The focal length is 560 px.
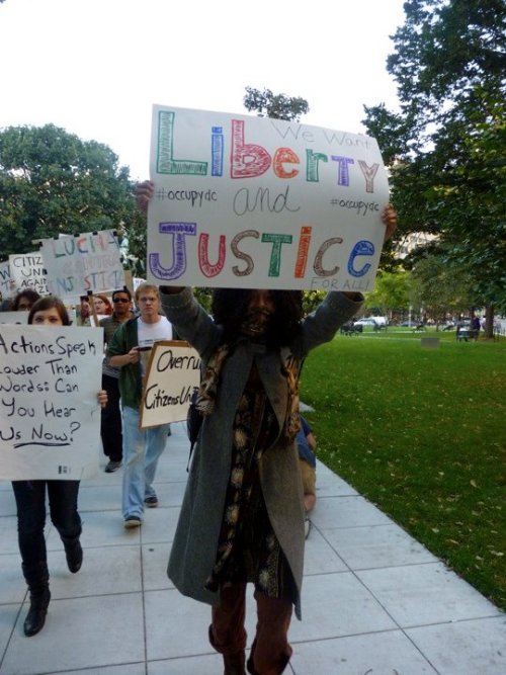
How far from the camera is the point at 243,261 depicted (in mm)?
2137

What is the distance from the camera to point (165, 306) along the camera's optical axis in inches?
83.1

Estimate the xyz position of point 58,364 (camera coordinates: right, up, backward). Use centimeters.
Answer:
(-108, -15, -313)

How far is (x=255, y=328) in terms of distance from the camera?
2.17 m

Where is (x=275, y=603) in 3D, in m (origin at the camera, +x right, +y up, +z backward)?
(0.08, -0.98, -2.07)

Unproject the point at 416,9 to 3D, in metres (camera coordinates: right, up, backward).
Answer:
(4.56, 9.16, -15.70)

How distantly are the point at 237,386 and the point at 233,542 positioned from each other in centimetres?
58

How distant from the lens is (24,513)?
2979 mm

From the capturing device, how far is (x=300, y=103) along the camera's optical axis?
546 inches

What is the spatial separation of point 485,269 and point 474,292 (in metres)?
0.27

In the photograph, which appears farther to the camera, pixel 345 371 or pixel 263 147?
pixel 345 371

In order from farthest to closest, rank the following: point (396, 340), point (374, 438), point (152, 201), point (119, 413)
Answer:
point (396, 340)
point (374, 438)
point (119, 413)
point (152, 201)

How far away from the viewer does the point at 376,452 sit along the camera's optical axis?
22.7ft

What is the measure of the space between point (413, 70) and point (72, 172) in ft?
58.5

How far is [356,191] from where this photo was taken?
2191 mm

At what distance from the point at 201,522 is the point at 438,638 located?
1.70 meters

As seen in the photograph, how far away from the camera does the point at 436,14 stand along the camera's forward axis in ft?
50.2

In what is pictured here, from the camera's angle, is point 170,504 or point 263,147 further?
point 170,504

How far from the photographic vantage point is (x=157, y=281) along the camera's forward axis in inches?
81.4

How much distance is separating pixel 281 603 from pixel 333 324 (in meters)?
1.08

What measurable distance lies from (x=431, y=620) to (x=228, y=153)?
271 centimetres

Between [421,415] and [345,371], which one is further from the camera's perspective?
[345,371]

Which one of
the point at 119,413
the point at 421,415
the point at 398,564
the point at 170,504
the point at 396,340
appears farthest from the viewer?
the point at 396,340
